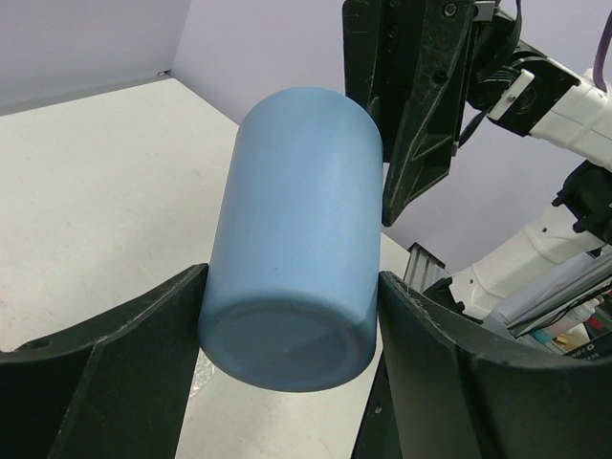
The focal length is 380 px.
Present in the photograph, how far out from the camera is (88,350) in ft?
0.231

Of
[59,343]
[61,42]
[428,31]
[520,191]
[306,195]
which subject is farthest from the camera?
[520,191]

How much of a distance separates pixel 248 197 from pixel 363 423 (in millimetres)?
479

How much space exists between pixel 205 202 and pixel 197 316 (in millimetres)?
544

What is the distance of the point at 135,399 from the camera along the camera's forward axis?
0.088 metres

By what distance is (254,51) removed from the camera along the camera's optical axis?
819mm

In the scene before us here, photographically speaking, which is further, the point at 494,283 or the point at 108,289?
the point at 494,283

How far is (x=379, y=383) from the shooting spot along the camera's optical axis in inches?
22.73

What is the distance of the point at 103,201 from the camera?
554 mm

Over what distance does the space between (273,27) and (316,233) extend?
0.786 meters

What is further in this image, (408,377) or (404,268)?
(404,268)

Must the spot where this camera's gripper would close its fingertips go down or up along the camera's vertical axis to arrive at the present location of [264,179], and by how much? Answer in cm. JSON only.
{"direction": "up", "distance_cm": 3.8}

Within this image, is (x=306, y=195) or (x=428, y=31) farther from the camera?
(x=428, y=31)

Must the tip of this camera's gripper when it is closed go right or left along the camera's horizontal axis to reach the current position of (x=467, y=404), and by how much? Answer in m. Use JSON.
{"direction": "right", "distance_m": 0.034}

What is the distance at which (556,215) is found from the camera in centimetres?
47.4

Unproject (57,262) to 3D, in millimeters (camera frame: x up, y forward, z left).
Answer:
(-35, 459, 304)

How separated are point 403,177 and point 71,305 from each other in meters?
0.415

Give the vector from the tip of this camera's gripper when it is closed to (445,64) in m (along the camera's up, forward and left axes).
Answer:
(0.102, 0.039, -0.076)

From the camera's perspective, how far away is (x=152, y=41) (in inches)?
31.53

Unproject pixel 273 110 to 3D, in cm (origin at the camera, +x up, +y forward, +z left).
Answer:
(5.8, 17.7, 1.4)

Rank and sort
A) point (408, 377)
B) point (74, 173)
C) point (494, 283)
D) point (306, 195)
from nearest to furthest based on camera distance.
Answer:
point (408, 377) < point (306, 195) < point (494, 283) < point (74, 173)

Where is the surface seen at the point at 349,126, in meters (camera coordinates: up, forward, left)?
(0.050, 0.174, -0.021)

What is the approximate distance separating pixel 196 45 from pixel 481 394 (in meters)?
0.968

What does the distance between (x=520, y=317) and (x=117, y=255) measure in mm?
850

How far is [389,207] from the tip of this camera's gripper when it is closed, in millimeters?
72

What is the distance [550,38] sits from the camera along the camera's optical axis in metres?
0.621

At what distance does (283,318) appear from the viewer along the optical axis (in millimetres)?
119
